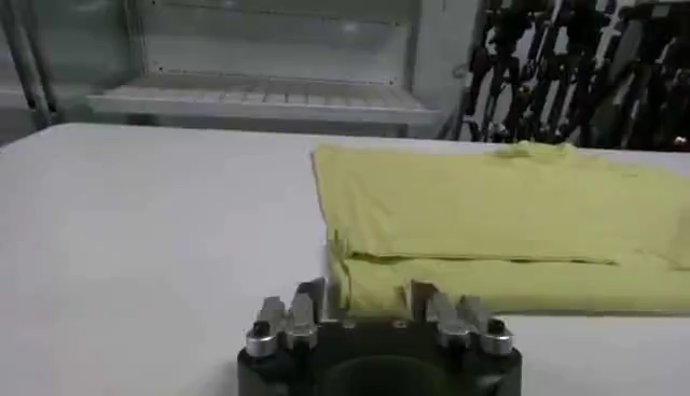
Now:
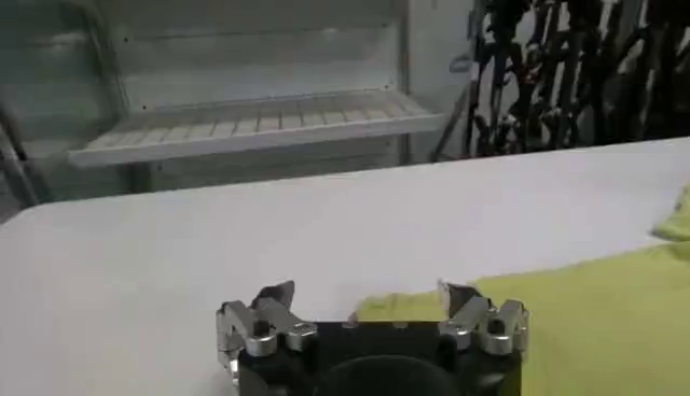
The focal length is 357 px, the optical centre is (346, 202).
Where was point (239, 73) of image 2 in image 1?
[255, 50]
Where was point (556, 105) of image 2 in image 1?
[547, 123]
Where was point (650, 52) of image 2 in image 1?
[639, 85]
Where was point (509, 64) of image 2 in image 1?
[506, 75]
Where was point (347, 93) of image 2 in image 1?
[354, 83]
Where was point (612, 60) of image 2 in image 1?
[604, 89]
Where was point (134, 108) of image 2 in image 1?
[151, 67]
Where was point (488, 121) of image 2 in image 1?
[480, 125]
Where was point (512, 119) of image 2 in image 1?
[502, 127]
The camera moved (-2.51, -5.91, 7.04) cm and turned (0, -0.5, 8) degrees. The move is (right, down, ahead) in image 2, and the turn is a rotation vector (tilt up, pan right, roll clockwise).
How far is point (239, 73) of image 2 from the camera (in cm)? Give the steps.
In image 1: (255, 50)
Lens distortion: small
Corrected for the turn = (255, 50) rotated by (0, 0.5, -8) degrees = (238, 64)
Disparity in y = 64 - 73 = -9 px, too small to triangulate
Depth by eye ≈ 112.9 cm
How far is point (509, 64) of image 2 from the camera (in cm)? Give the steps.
In image 1: (506, 75)
Lens distortion: small
Corrected for the turn = (506, 75) rotated by (0, 0.5, -8) degrees = (490, 53)
Disparity in x = 490 - 509 = -19 px
Pixels from centre = 490 - 346 = 144 px
Depth = (focal length * move right - pixels from centre * move ahead) / disparity = (357 * (-2.51) - 144 * 7.04) / (-19) = (-896.07 - 1013.76) / (-19) = -1909.83 / (-19) = 100.5 cm
